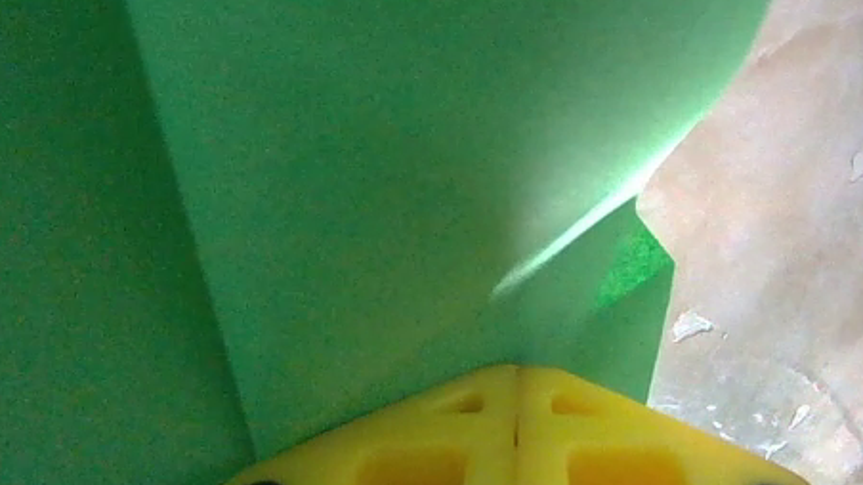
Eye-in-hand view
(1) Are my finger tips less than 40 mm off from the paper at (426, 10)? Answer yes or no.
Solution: No
